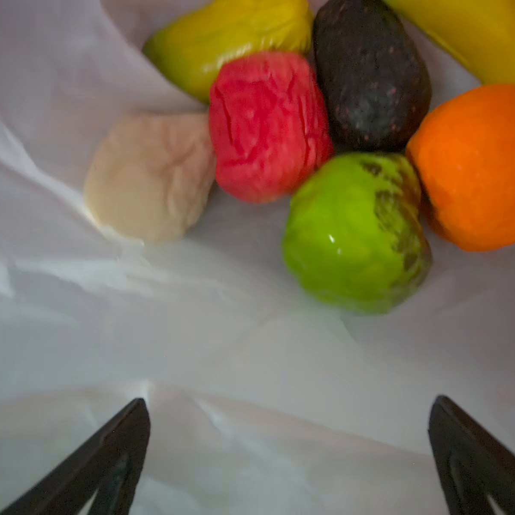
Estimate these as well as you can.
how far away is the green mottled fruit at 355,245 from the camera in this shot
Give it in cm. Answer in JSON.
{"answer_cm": 13.4}
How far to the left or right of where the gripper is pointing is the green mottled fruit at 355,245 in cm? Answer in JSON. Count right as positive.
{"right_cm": 3.4}
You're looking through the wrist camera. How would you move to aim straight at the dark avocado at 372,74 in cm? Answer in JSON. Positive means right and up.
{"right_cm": 4.6, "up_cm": 9.6}
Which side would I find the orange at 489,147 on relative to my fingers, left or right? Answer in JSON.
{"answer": "right"}
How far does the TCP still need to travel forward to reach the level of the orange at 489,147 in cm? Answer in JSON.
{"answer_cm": 7.2}
